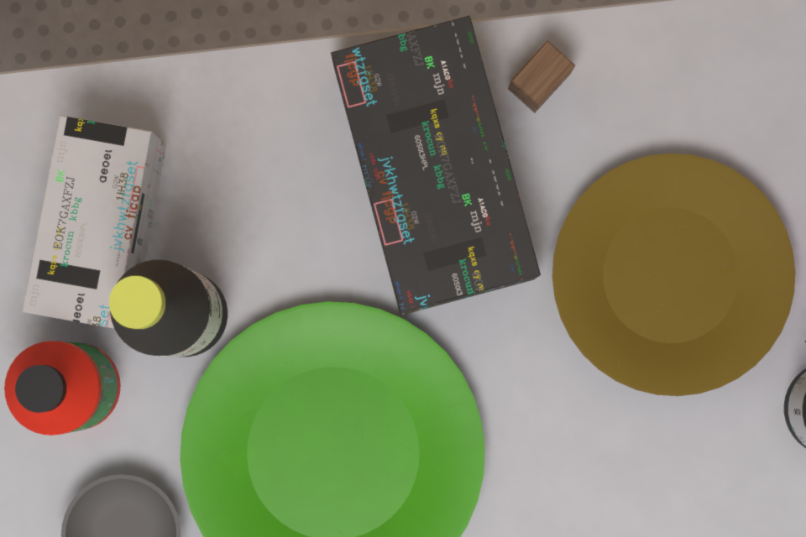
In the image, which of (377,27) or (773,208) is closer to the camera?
(773,208)

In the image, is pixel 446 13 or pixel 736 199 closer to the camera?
pixel 736 199

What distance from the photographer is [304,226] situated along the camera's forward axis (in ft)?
4.045

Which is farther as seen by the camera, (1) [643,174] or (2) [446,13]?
(2) [446,13]

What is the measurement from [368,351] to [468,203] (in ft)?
0.433

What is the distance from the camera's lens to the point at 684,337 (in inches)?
48.22

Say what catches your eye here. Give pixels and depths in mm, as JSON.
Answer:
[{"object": "plate", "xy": [673, 274], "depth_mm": 1227}, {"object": "box", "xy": [435, 165], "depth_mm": 1168}]

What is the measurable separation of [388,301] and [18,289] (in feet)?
0.852

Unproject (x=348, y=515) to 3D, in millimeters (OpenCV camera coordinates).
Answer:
(-38, 172, 1218)

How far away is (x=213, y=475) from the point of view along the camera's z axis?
121.1cm

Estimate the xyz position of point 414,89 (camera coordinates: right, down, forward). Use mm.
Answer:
(8, -120, 1170)

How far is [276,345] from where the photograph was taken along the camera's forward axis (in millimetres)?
1216

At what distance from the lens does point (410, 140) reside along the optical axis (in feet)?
3.834

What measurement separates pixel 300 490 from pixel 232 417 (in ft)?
0.227

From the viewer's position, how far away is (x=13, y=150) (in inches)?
48.65

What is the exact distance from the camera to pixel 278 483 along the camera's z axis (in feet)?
3.999

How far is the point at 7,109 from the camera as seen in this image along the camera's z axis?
1.237 metres

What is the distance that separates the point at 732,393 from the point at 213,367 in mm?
362
